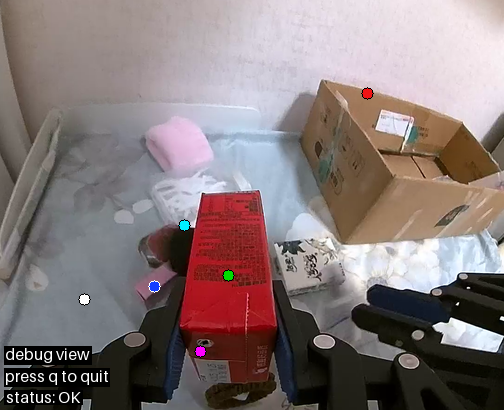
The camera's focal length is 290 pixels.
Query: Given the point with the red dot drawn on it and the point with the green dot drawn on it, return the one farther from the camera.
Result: the point with the red dot drawn on it
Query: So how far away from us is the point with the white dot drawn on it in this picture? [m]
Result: approx. 0.171 metres
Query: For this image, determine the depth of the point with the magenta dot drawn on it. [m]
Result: approx. 0.090 metres
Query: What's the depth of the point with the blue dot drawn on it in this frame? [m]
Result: approx. 0.192 metres
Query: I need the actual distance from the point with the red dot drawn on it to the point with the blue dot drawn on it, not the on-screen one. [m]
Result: approx. 0.325 metres
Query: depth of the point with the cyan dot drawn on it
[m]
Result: approx. 0.232 metres
